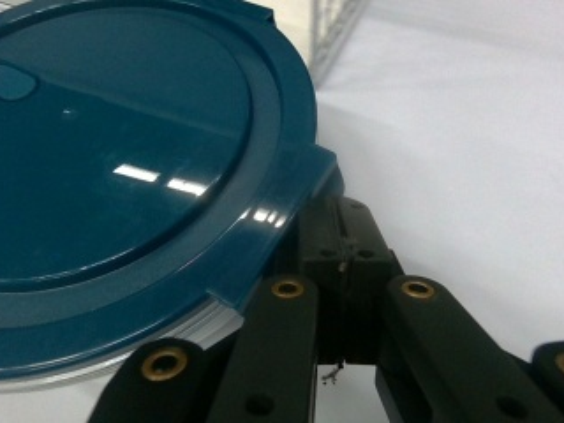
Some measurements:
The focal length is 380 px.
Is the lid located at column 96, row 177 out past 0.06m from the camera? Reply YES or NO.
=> YES.
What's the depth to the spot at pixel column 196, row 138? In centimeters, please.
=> Approximately 10.8cm.
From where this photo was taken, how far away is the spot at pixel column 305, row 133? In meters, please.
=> 0.110m or so.
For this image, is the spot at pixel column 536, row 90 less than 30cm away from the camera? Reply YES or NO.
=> YES.
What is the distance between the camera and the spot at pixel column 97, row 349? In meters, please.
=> Somewhere near 0.079m.
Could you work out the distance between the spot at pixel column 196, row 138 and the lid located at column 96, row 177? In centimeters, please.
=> roughly 2.8cm
